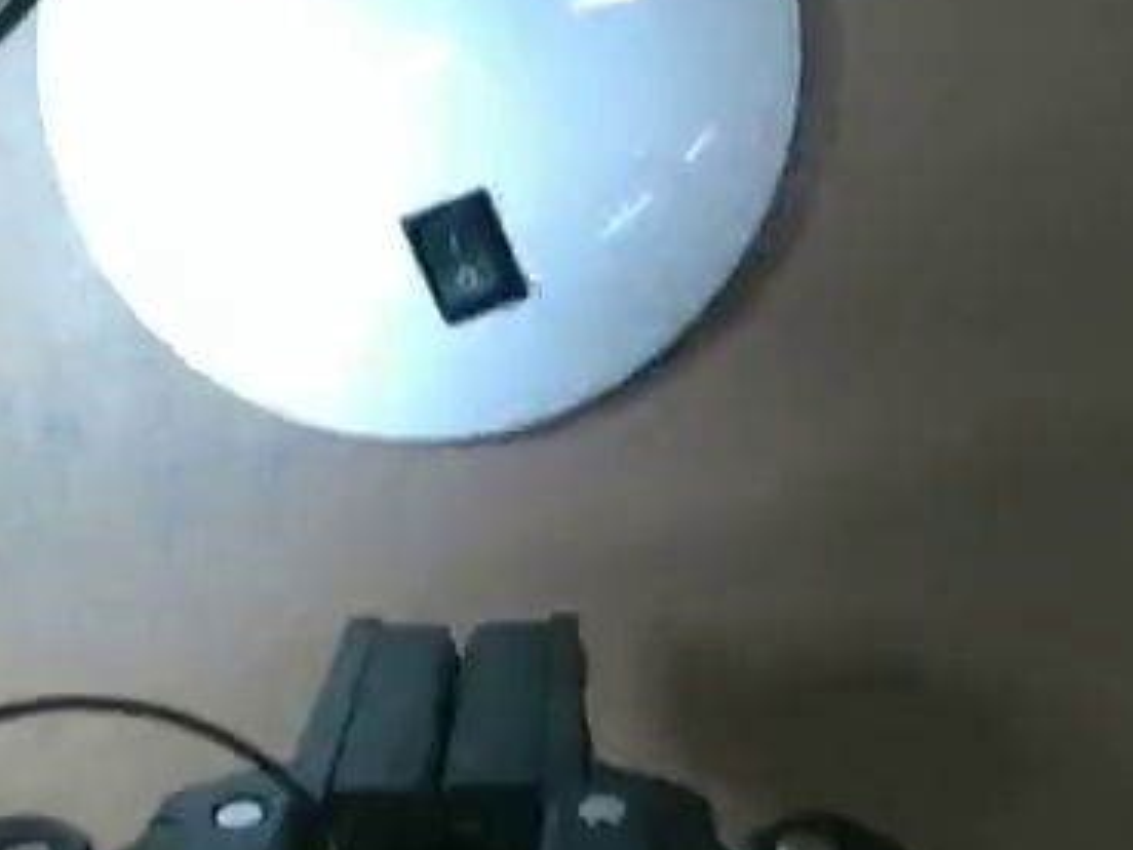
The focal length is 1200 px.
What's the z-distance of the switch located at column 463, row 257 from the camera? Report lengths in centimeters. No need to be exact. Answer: 20 cm
